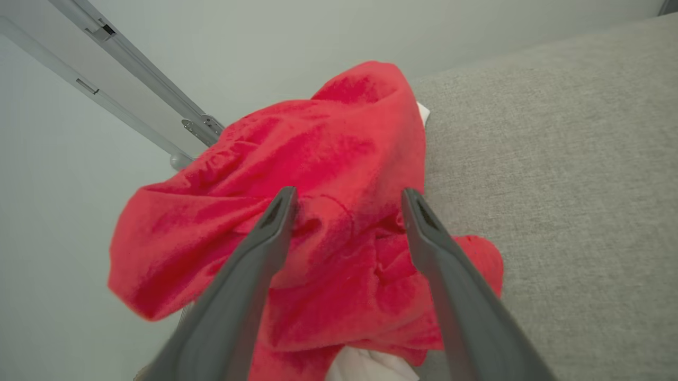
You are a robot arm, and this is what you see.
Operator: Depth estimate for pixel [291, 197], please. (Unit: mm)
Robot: about 96 millimetres
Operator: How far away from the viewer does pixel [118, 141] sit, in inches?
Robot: about 19.1 inches
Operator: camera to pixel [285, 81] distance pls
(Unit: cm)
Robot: about 56.6 centimetres
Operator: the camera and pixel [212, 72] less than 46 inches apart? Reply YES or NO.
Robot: YES
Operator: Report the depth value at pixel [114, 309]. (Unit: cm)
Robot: about 44.0 centimetres
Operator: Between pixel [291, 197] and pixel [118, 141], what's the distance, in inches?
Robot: about 22.5 inches
